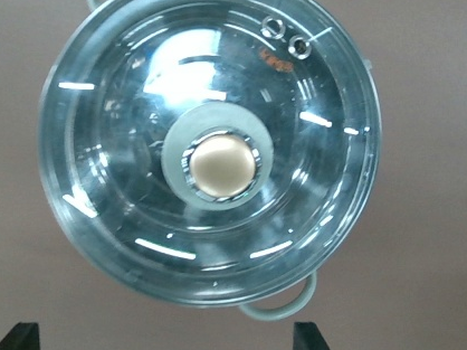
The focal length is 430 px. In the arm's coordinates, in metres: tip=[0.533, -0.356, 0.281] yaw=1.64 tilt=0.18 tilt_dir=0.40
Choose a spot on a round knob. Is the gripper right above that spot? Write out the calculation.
Round knob: pixel (221, 163)
Spot straight below the gripper: (166, 157)
Offset right in the picture ≈ 0.033 m
Offset up in the picture ≈ 0.040 m
Picture right, in the arm's axes = (cos(yaw), sin(yaw)) = (cos(1.64), sin(1.64)) = (-0.069, 0.998)
Picture up, in the arm's axes = (-sin(yaw), cos(yaw)) = (-0.998, -0.069)
Move = offset right * picture right + offset up * picture up = 0.033 * (-0.069, 0.998) + 0.040 * (-0.998, -0.069) = (-0.042, 0.030) m
New position = tip + move = (0.533, -0.356) + (-0.042, 0.030) = (0.491, -0.326) m
Distance to move = sqrt((-0.042)^2 + 0.030^2) = 0.052 m
Lined up (within 0.02 m)? 0.052 >= 0.02, so no
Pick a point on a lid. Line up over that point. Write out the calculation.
Lid: pixel (209, 113)
Spot straight below the gripper: (166, 157)
Offset right in the picture ≈ 0.029 m
Offset up in the picture ≈ 0.065 m
Picture right, in the arm's axes = (cos(yaw), sin(yaw)) = (cos(1.64), sin(1.64)) = (-0.069, 0.998)
Picture up, in the arm's axes = (-sin(yaw), cos(yaw)) = (-0.998, -0.069)
Move = offset right * picture right + offset up * picture up = 0.029 * (-0.069, 0.998) + 0.065 * (-0.998, -0.069) = (-0.067, 0.024) m
New position = tip + move = (0.533, -0.356) + (-0.067, 0.024) = (0.466, -0.332) m
Distance to move = sqrt((-0.067)^2 + 0.024^2) = 0.071 m
Lined up to begin with (within 0.02 m)? 0.071 >= 0.02, so no
